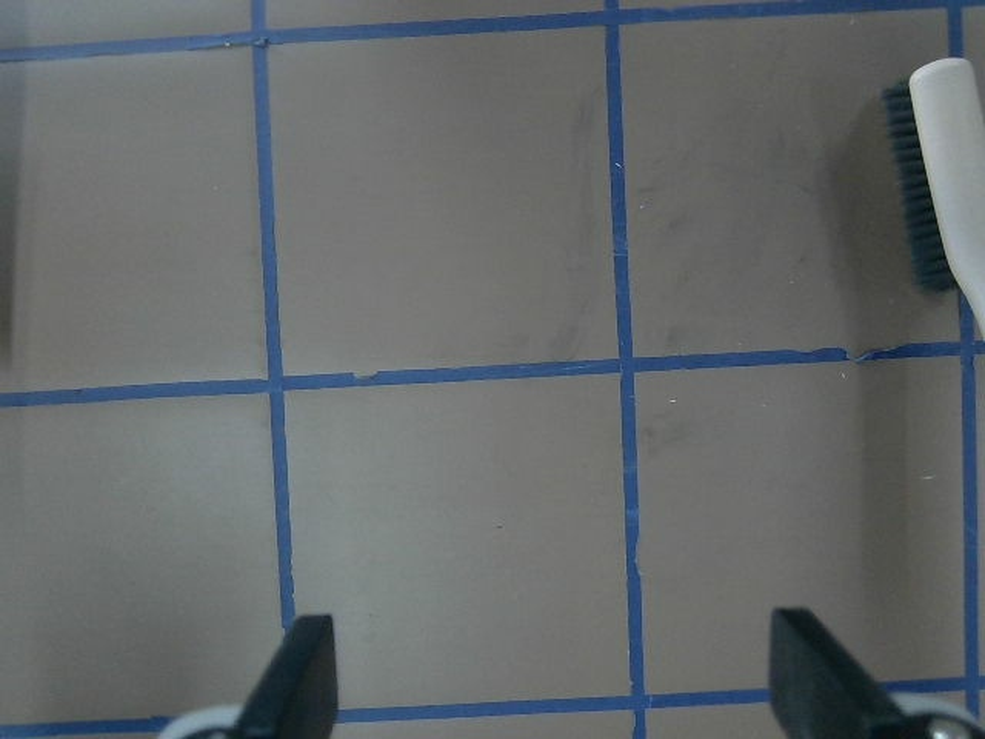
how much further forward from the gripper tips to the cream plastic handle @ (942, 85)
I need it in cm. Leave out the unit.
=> 29.4
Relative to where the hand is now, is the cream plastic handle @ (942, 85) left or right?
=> right
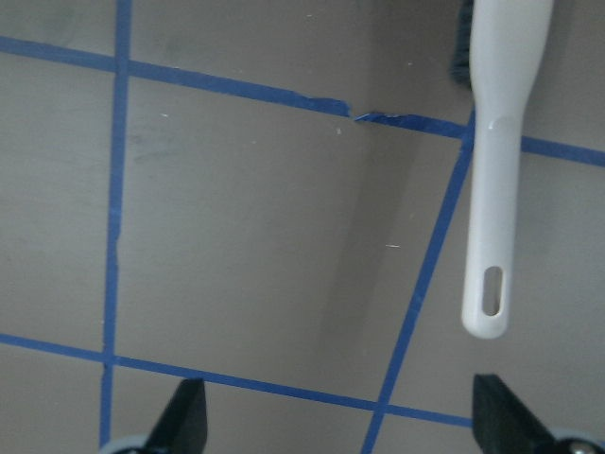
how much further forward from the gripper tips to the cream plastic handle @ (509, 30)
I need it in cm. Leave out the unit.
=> 7.7
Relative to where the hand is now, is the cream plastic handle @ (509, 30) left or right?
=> right
